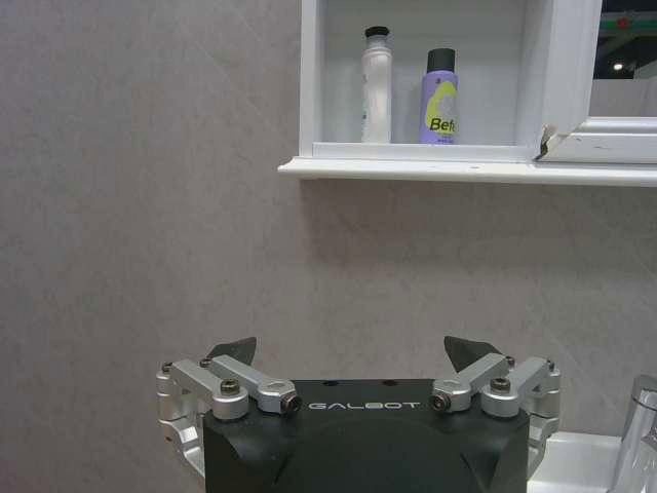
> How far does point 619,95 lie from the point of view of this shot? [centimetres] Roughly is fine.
Estimated at 54 centimetres.
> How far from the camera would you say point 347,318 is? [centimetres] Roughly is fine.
I'd estimate 62 centimetres.
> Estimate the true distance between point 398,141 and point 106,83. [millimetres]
Approximately 453 millimetres.
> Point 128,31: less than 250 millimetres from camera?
No.
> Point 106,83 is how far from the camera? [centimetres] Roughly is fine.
It's about 62 centimetres away.
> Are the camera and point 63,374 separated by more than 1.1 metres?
No.
